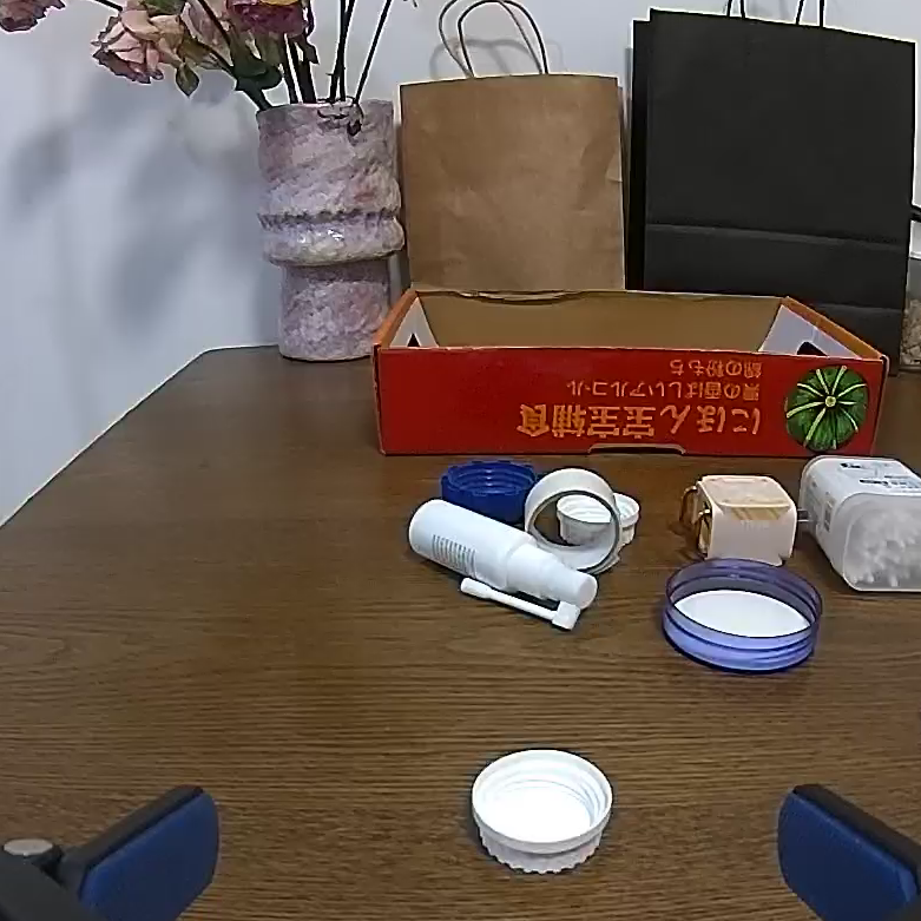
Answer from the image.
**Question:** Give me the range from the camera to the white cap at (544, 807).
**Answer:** 25.1 centimetres

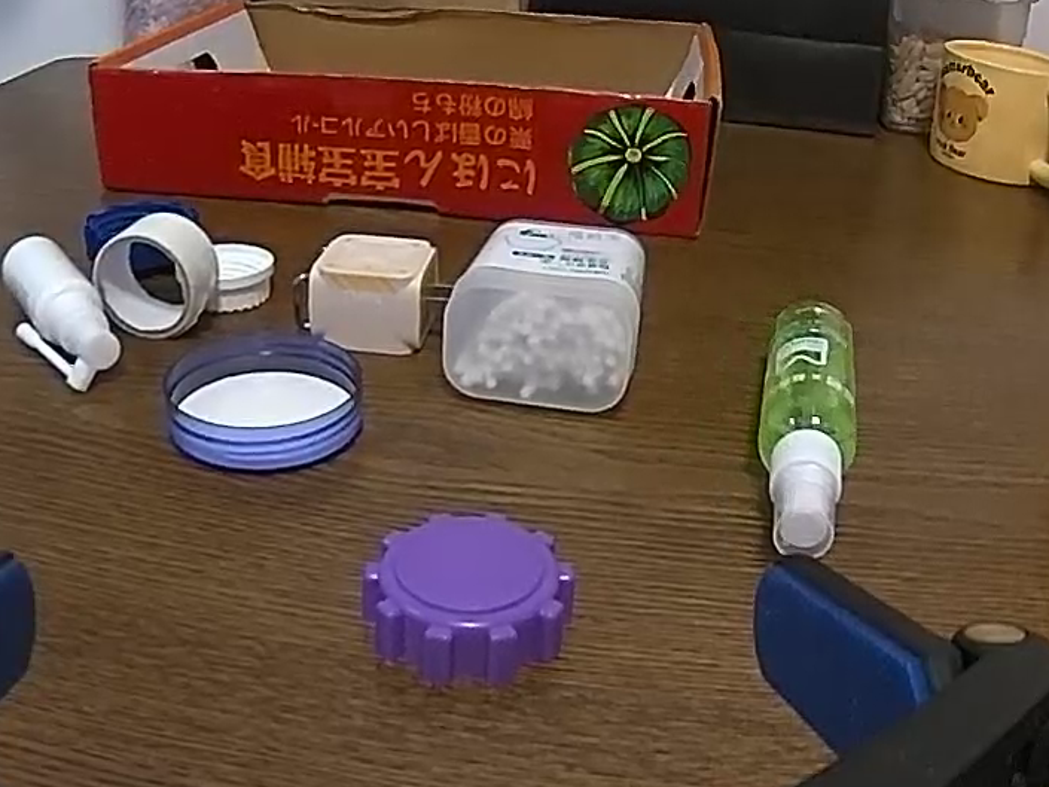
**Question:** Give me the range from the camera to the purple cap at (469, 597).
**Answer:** 26.5 centimetres

